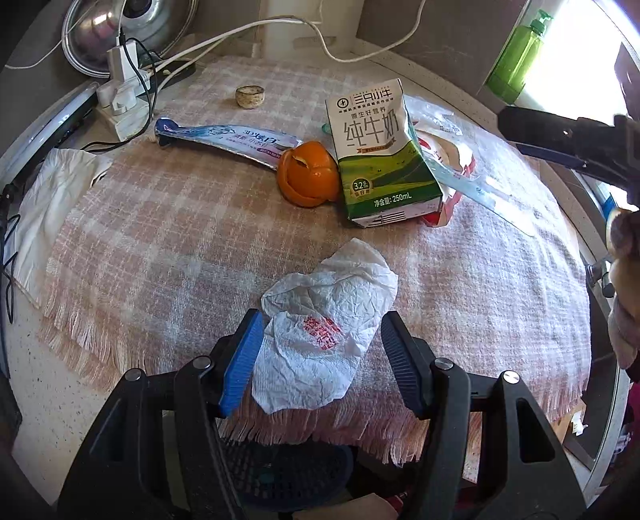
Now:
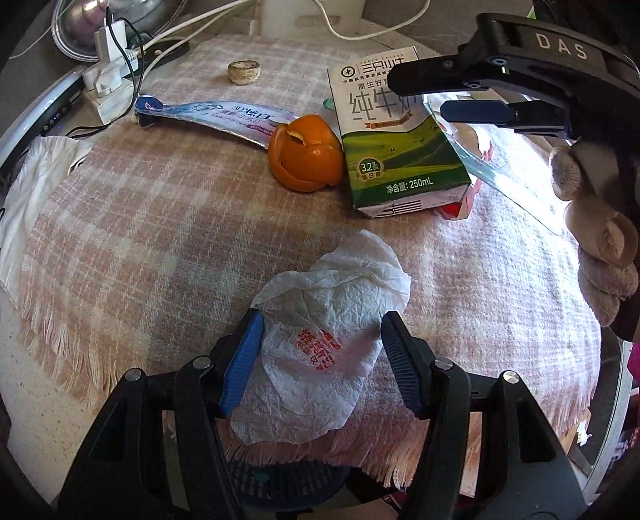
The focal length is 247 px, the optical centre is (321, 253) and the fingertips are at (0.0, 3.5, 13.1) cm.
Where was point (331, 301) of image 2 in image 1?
[331, 294]
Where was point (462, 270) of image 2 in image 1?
[443, 269]
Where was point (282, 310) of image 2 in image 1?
[288, 304]
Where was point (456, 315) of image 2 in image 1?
[438, 307]
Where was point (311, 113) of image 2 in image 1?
[311, 136]
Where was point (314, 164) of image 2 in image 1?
[315, 183]
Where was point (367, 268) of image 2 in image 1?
[359, 268]
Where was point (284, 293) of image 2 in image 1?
[291, 289]
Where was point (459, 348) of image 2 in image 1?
[442, 334]
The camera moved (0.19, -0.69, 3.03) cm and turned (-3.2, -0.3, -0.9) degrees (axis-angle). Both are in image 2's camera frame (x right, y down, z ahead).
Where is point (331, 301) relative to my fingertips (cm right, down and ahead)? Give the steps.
In image 1: (331, 294)
Lens distortion: small
Without the rotation = (331, 294) rotated by (3.2, 0.3, 0.9) degrees = (332, 280)
Shift in y = 280 - 301 = -21 px
Pixels from centre = 280 - 253 = 27 px
Depth = (focal length * move down - pixels from centre * move ahead) / shift = (247 * (-0.69) - 27 * 3.03) / (-21) = (-170.43 - 81.81) / (-21) = -252.24 / (-21) = 12.0 cm
Right of the camera = (x - centre x) * depth / focal length = (331 - 321) * 12.0 / 247 = 0.5 cm
Down from the camera = (y - centre y) * depth / focal length = (301 - 253) * 12.0 / 247 = 2.3 cm
From the fingertips = (right, down, depth) - fingertips = (0.5, 2.3, 12.0) - (0.0, 3.5, 13.1) = (0.5, -1.2, -1.1) cm
Would closing now pinch that exact spot? maybe
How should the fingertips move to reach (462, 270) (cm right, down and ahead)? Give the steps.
In image 1: (443, 269)
Lens distortion: too large to triangulate
Estimated depth: about 15.0 cm
Right of the camera: about 9.7 cm
Down from the camera: about 1.2 cm
From the fingertips = (right, down, depth) - fingertips = (9.7, 1.2, 15.0) - (0.0, 3.5, 13.1) = (9.7, -2.3, 1.9) cm
Would closing now pinch that exact spot? no
